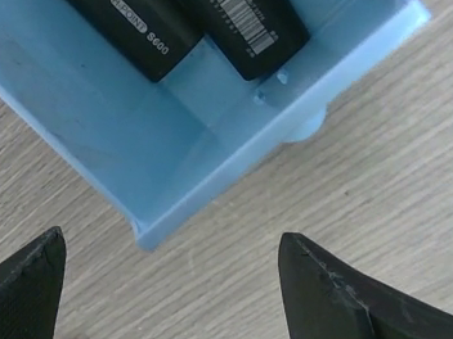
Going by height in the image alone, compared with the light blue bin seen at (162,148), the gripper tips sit lower.
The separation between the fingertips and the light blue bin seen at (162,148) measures 3 centimeters.
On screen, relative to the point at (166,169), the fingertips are lower.
